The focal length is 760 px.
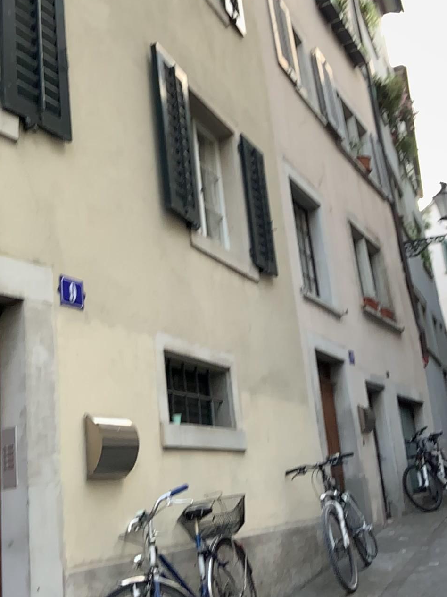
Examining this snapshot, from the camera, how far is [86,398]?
408 centimetres

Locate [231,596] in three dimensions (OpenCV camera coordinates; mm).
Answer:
(49, 1776, 4579)

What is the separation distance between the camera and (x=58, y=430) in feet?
12.5

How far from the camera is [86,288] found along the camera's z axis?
433 cm

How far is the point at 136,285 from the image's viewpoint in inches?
191

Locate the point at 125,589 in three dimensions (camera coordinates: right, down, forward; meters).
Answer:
(-0.48, 1.42, 3.76)

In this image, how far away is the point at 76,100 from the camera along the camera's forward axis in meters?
4.54

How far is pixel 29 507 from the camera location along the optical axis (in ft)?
11.7

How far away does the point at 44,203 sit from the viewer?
4095mm

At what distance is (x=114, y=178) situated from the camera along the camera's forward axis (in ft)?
15.9

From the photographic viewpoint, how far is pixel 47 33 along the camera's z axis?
433cm
